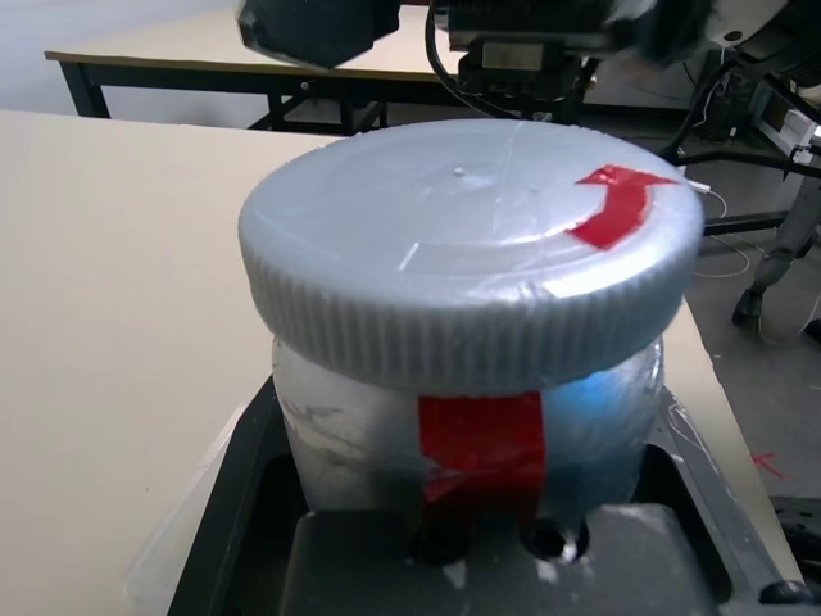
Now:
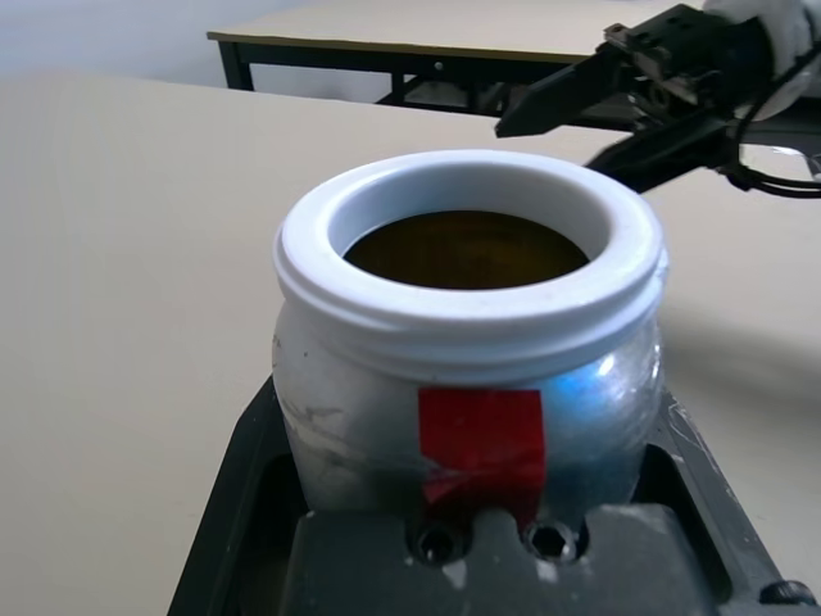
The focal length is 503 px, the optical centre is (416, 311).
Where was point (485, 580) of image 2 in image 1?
on the gripper
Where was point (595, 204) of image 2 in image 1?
moved
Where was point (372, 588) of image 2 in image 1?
on the gripper
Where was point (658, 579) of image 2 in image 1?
on the gripper
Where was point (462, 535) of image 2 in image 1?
on the gripper
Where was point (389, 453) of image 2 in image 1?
on the gripper
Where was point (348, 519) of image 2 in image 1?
on the gripper
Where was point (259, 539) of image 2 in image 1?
on the gripper
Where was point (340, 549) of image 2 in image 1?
on the gripper
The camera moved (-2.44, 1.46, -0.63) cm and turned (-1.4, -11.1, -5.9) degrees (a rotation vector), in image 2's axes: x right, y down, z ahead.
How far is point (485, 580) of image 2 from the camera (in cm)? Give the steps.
Match in image 1: it moves with the camera, so can't triangulate
Depth by eye ≈ 5.5 cm
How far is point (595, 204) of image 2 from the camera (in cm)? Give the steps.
Match in image 1: it moved, so can't triangulate
Depth by eye ≈ 8.3 cm
